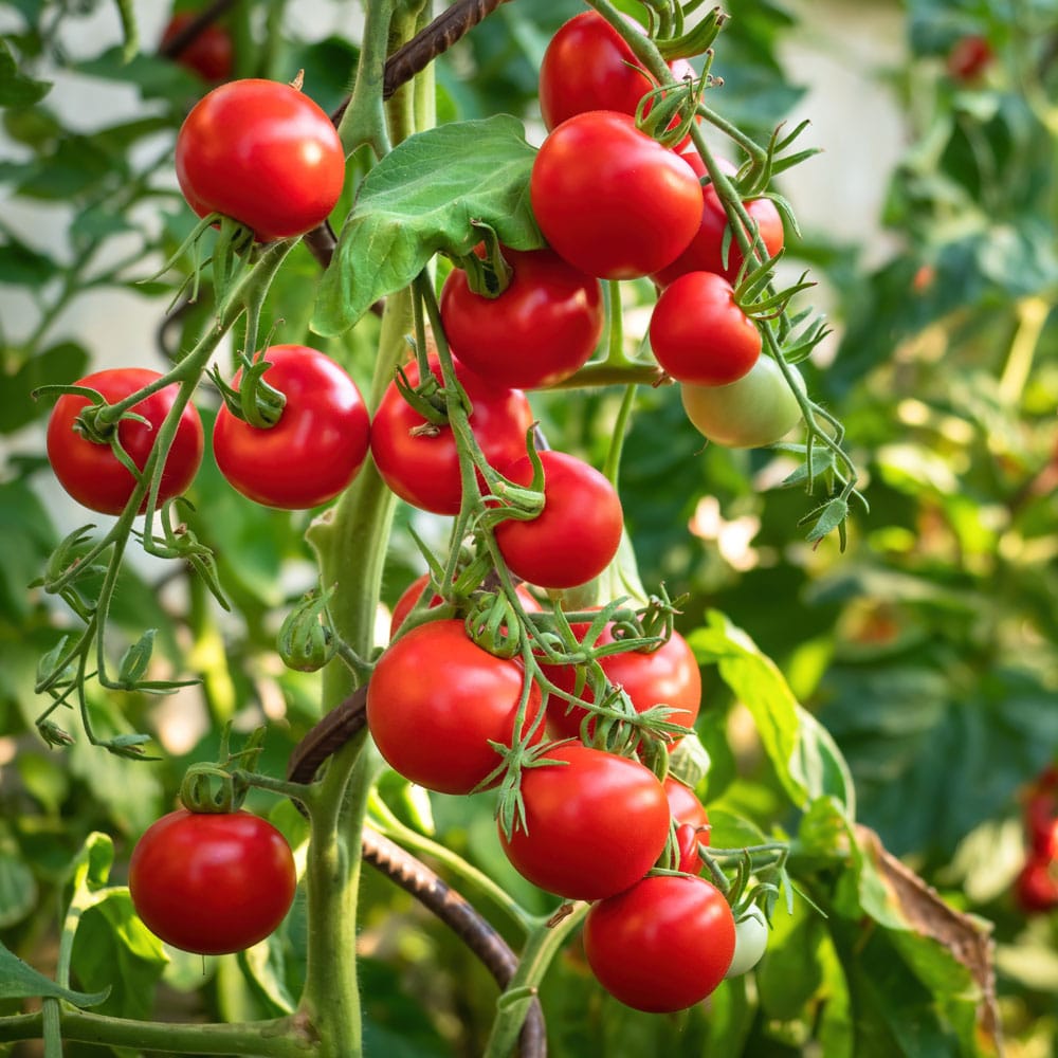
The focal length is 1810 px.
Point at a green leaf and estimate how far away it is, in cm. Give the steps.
Location: (429, 212)
Endpoints: (312, 324), (524, 135)
Size in the image = sqrt((524 - 312)^2 + (324 - 135)^2) = 284 px
True size: about 8.3 cm
Distance from the camera = focal length * true size / size in the image = 1810 * 8.3 / 284 = 52.9 cm
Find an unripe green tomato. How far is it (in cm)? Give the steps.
Location: (746, 407)
Endpoints: (688, 417), (803, 390)
Size in the image = sqrt((803 - 688)^2 + (417 - 390)^2) = 118 px
True size: about 3.8 cm
Distance from the camera = focal length * true size / size in the image = 1810 * 3.8 / 118 = 58.3 cm
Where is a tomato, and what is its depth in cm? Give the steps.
Location: (445, 707)
Endpoints: (416, 626), (473, 787)
Size in the image = sqrt((473 - 416)^2 + (787 - 626)^2) = 171 px
True size: about 4.9 cm
Distance from the camera = focal length * true size / size in the image = 1810 * 4.9 / 171 = 51.9 cm
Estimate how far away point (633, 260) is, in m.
0.53
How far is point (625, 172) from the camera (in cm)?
51.4
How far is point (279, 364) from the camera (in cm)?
56.3
